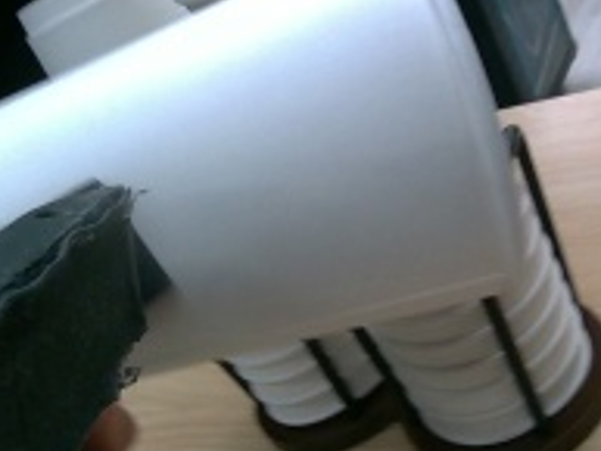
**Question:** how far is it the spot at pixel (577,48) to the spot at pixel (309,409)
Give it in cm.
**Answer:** 228.9 centimeters

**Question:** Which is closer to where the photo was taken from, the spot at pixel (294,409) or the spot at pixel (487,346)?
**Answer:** the spot at pixel (487,346)

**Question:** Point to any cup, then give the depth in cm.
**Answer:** (256,160), 12.7 centimeters

